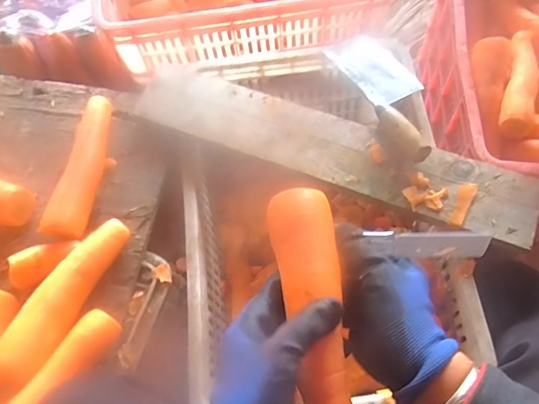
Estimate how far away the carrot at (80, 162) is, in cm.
55.9
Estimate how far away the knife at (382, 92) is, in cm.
61.1
